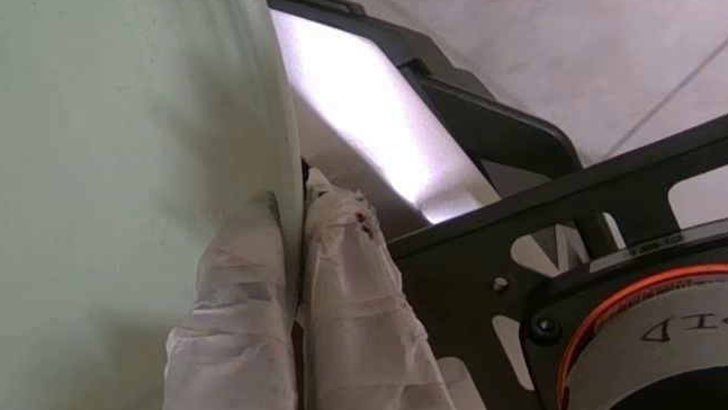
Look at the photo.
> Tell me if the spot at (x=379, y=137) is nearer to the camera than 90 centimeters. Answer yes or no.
Yes
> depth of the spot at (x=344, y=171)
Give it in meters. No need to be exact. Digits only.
0.51
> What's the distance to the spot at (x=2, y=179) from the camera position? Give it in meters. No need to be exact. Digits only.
0.18
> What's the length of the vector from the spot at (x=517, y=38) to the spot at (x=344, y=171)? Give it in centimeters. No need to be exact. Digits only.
28
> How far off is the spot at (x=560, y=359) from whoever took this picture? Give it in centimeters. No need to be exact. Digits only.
27
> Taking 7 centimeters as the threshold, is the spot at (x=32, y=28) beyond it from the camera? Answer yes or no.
Yes
